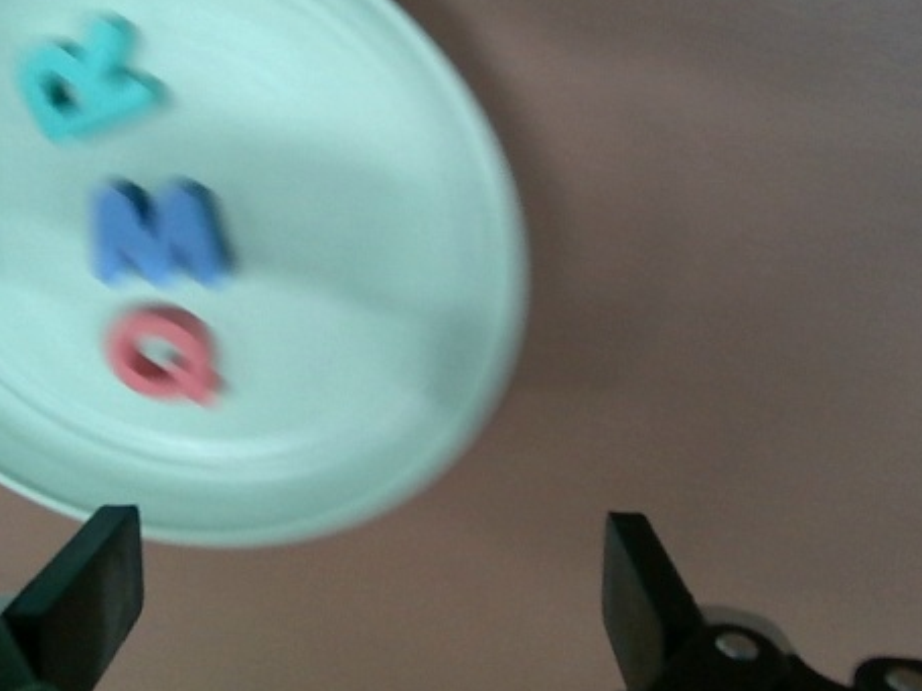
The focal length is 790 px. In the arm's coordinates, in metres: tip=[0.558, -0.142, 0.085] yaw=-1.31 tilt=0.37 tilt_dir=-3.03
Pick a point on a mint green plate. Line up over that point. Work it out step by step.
Mint green plate: at (365, 321)
Spot straight below the gripper: (404, 340)
Error right in the picture ≈ -0.011 m
Error up in the picture ≈ 0.005 m
Picture right, in the arm's axes = (cos(yaw), sin(yaw)) = (cos(-1.31), sin(-1.31)) = (0.258, -0.966)
Picture up, in the arm's axes = (-sin(yaw), cos(yaw)) = (0.966, 0.258)
Move = error right × picture right + error up × picture up = -0.011 × (0.258, -0.966) + 0.005 × (0.966, 0.258) = (0.002, 0.012) m
Target = tip + move = (0.558, -0.142) + (0.002, 0.012) = (0.560, -0.130) m
Length of the move = √(0.002² + 0.012²) = 0.012 m
Lined up to begin with (within 0.02 m)? 0.012 < 0.02, so yes
